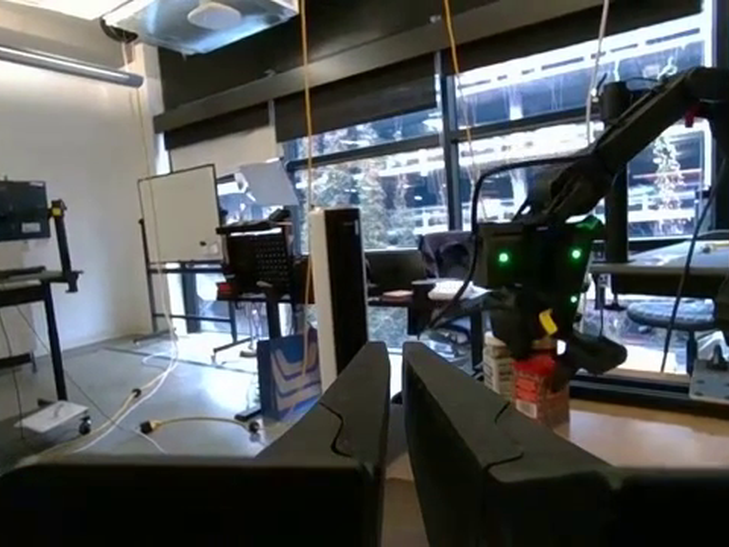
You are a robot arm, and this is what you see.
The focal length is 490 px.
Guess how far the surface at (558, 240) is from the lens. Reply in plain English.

Its depth is about 0.56 m.

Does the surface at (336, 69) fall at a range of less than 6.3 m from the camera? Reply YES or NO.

YES.

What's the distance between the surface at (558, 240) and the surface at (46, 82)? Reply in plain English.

Roughly 5.23 m.

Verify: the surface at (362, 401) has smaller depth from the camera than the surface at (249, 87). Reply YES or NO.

YES.

